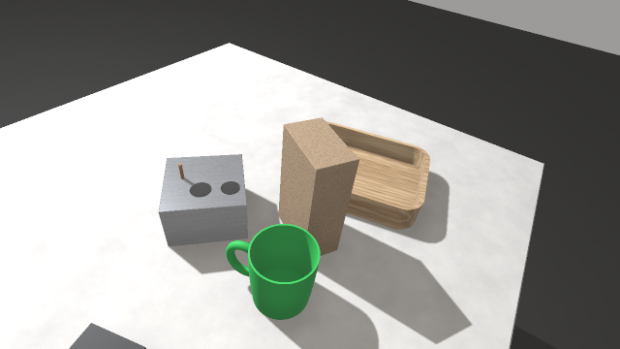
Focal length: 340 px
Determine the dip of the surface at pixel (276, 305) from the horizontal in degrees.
87°
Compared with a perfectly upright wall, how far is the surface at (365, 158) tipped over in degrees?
90°
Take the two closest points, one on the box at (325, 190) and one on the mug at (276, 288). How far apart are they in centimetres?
1.3 centimeters
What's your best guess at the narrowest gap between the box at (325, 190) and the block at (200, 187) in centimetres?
4.6 centimeters
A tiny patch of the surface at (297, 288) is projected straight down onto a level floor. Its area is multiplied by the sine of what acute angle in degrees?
1°
